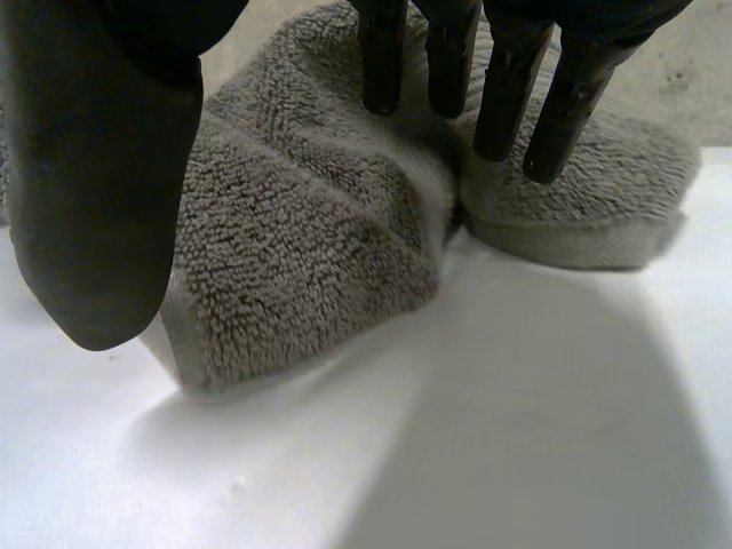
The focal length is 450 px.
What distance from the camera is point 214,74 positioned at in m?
0.77

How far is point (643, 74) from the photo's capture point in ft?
1.67

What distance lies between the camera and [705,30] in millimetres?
472

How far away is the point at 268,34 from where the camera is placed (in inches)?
27.42
